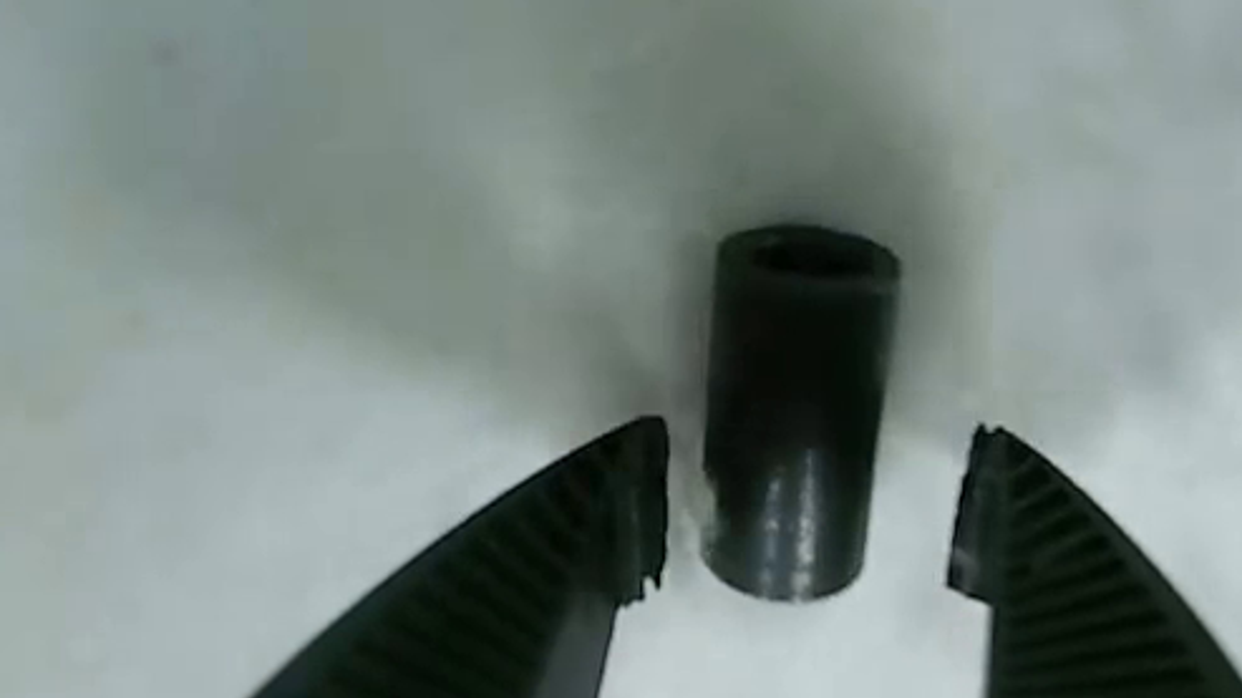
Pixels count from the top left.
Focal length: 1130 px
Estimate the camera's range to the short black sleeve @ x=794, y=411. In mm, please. ~108 millimetres.
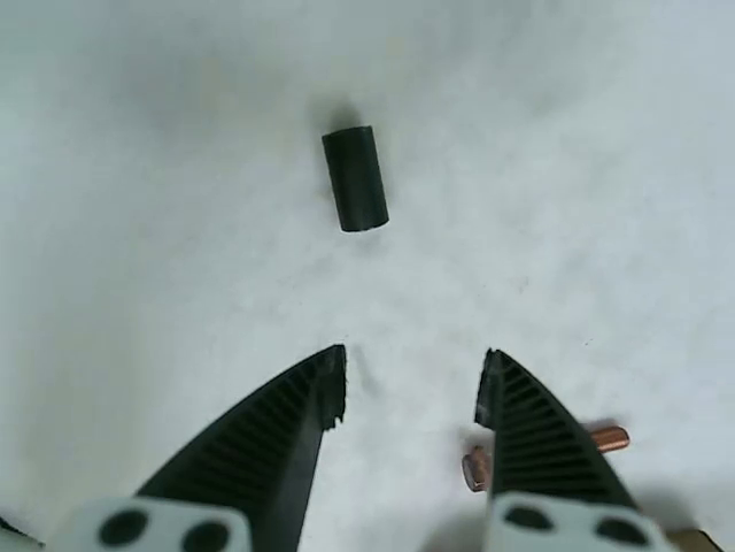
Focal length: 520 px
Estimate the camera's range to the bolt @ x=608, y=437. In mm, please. ~224 millimetres.
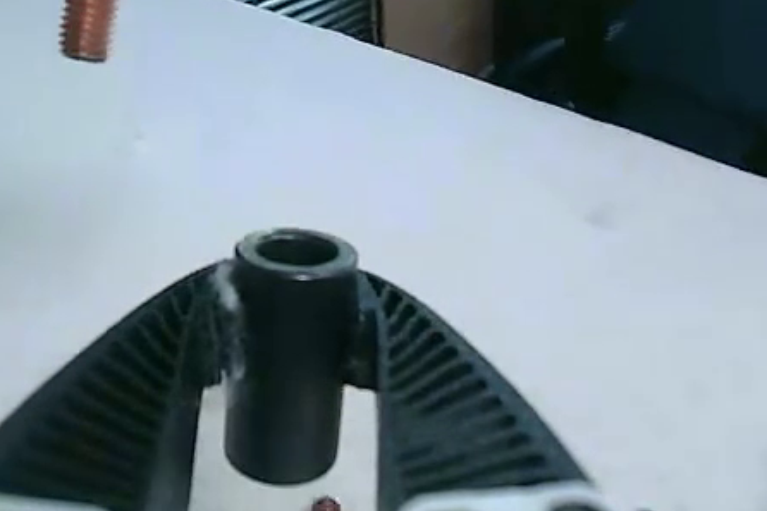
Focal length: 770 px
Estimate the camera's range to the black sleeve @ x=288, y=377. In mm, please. ~120 millimetres.
